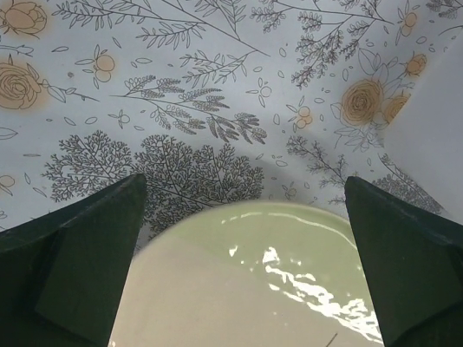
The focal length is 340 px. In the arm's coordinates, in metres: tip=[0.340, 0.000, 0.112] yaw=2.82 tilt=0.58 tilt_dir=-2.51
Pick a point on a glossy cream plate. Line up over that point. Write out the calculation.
Glossy cream plate: at (250, 273)
Going straight down, the gripper lands at: (196, 114)
Offset right in the image ≈ 0.023 m
Offset up in the image ≈ -0.111 m
Image right, in the arm's axes = (cos(yaw), sin(yaw)) = (cos(2.82), sin(2.82)) = (-0.949, 0.316)
Image up, in the arm's axes = (-sin(yaw), cos(yaw)) = (-0.316, -0.949)
Move = offset right × image right + offset up × image up = 0.023 × (-0.949, 0.316) + (-0.111) × (-0.316, -0.949) = (0.013, 0.113) m
New position = tip + move = (0.340, 0.000) + (0.013, 0.113) = (0.353, 0.113) m
Distance to move = √(0.013² + 0.113²) = 0.114 m
Lined up before the move (within 0.02 m)? 0.114 ≥ 0.02, so no
